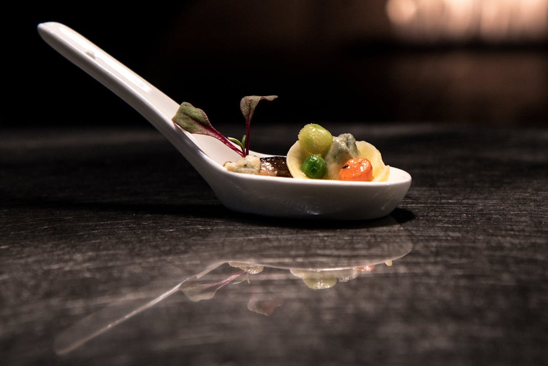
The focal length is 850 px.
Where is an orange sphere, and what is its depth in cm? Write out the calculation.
Position in the image: (356, 170)
Edges: (339, 172), (372, 168)
Size in the image = sqrt((372 - 339)**2 + (172 - 168)**2) = 33 px
True size ~ 1.1 cm
Depth = focal length * true size / size in the image = 850 * 1.1 / 33 = 28.3 cm
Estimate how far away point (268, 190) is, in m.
0.274
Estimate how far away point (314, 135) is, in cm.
28.1
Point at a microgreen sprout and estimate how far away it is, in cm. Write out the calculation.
Position in the image: (205, 127)
Edges: (175, 123), (276, 98)
Size in the image = sqrt((276 - 175)**2 + (123 - 98)**2) = 104 px
True size ~ 3.7 cm
Depth = focal length * true size / size in the image = 850 * 3.7 / 104 = 30.2 cm
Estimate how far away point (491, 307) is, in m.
0.216
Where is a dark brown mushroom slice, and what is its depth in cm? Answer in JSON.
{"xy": [274, 167], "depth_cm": 29.0}
